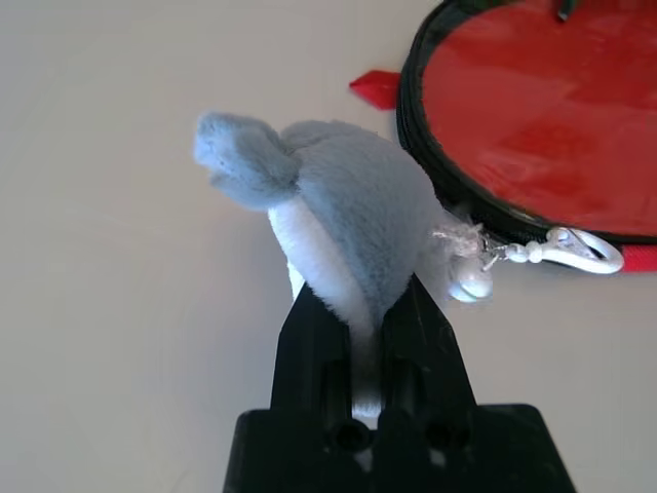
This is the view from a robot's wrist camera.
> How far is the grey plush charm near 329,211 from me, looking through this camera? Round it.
4 in.
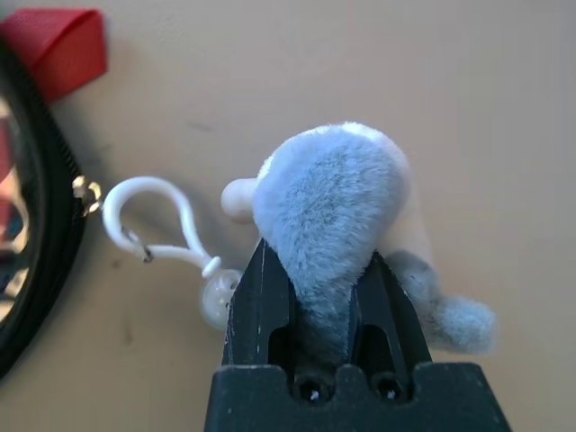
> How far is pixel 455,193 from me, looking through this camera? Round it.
6 in.
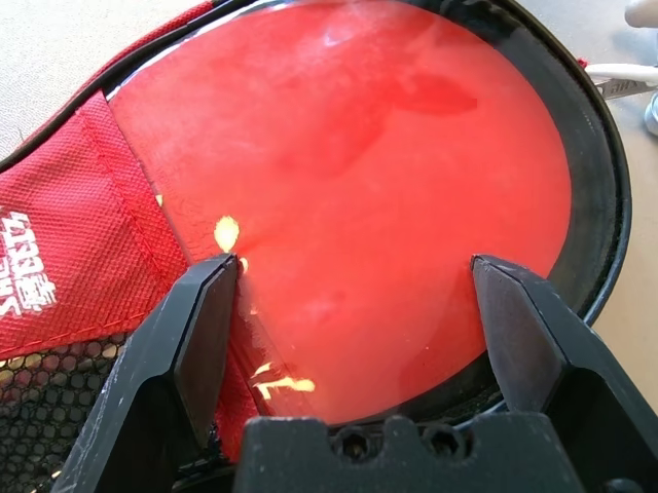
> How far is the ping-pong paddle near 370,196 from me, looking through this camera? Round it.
5 in.
